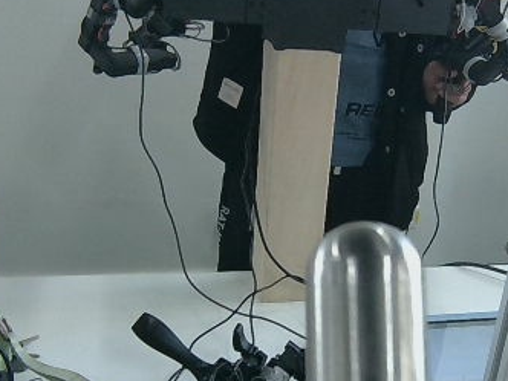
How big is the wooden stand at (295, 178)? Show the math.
True size ≈ 34.0 cm
Edge pixels: (290, 271), (302, 50)
Apparent size = √((302 − 290)² + (271 − 50)²) = 221 px
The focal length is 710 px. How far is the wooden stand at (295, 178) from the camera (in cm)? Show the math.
Depth = focal length × true size / apparent size = 710 × 34.0 / 221 = 109.2 cm
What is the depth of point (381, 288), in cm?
10.7
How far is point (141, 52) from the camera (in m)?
1.210
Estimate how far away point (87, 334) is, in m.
1.025
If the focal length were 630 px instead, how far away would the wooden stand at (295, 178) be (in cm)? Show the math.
Depth = focal length × true size / apparent size = 630 × 34.0 / 221 = 96.9 cm
